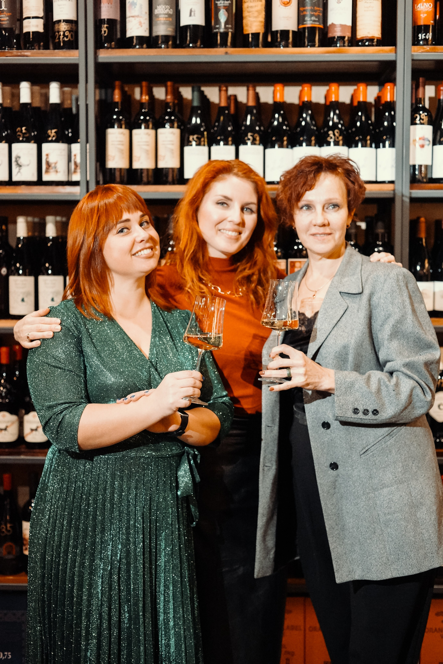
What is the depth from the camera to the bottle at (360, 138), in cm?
272.7
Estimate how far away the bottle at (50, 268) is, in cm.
274.5
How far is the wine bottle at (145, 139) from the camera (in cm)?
273.9
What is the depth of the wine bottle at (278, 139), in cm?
273.1
